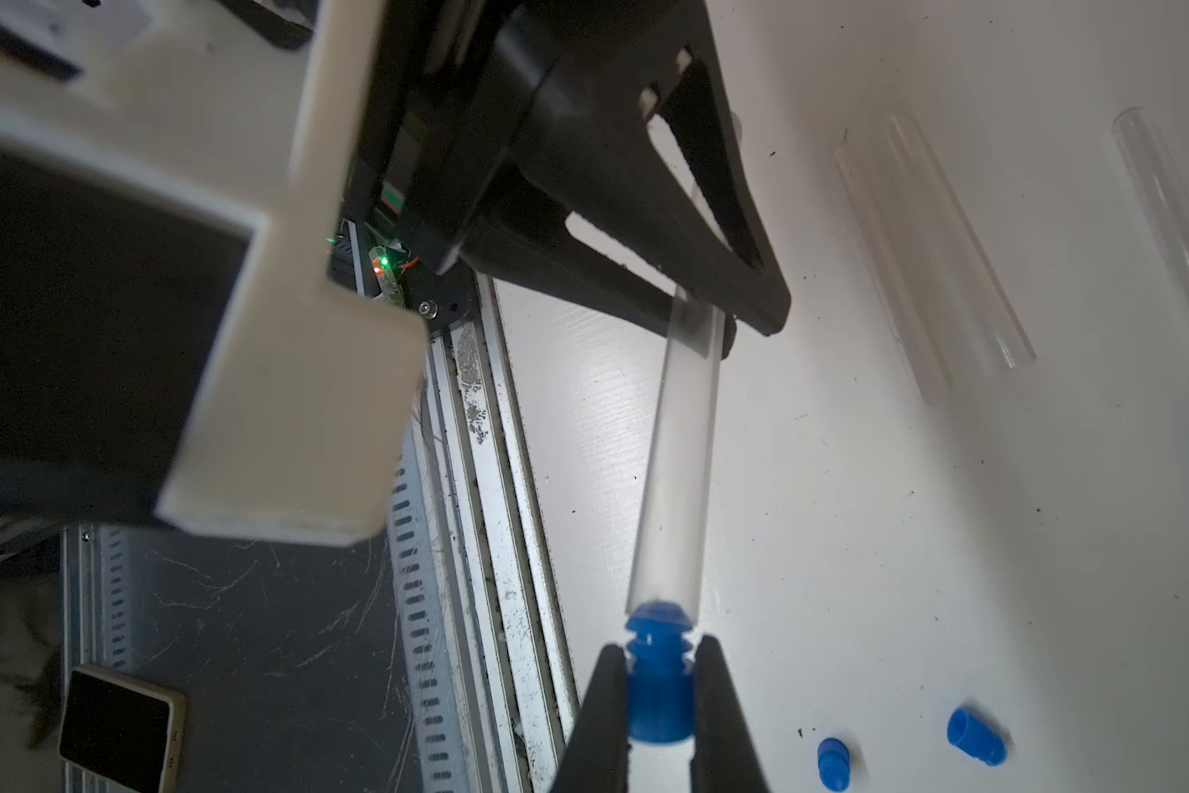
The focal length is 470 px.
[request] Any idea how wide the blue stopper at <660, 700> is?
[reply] roughly 1.2 centimetres
